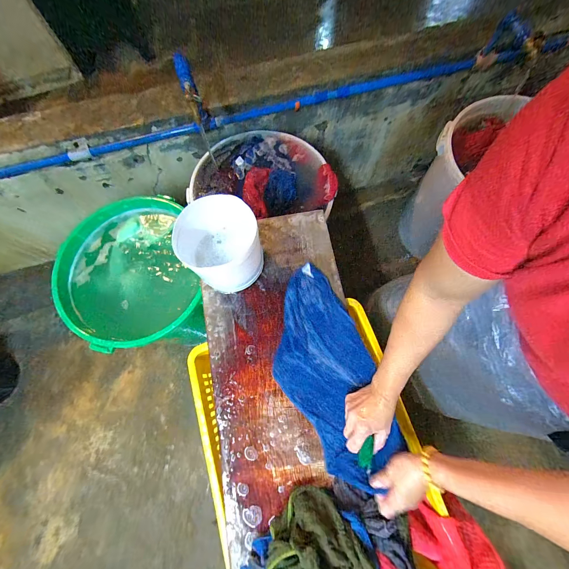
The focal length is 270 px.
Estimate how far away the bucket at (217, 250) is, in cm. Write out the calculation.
Opposite edges: (221, 194), (221, 293)
Real span ≈ 20.6 cm
Span in pixels = 293 - 194 = 99 px
Distance from the camera = focal length * real span / span in pixels = 270 * 20.6 / 99 = 56.2 cm
